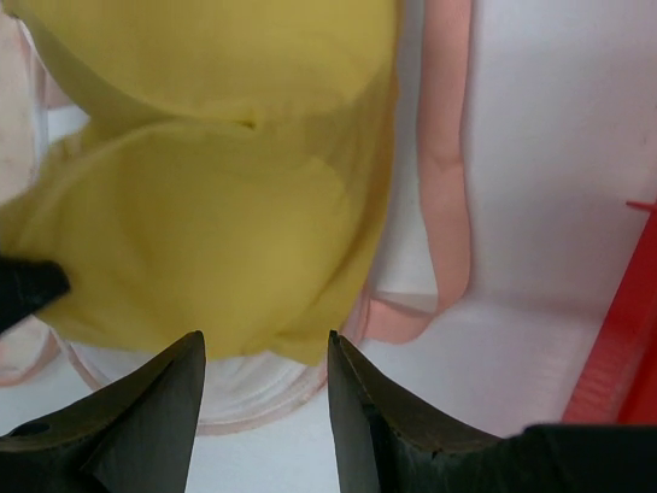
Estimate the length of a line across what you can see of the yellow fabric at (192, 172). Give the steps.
True size ≈ 13.3 cm
Edges: (45, 164), (388, 184)
Size in the image = √((388 − 45)² + (184 − 164)²) = 344 px
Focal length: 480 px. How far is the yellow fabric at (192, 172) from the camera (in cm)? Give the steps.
Depth = focal length × true size / size in the image = 480 × 13.3 / 344 = 18.6 cm
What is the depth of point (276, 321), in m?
0.211
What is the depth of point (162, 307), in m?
0.199
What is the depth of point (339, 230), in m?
0.196
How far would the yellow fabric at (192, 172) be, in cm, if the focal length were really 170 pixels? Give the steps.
Depth = focal length × true size / size in the image = 170 × 13.3 / 344 = 6.6 cm
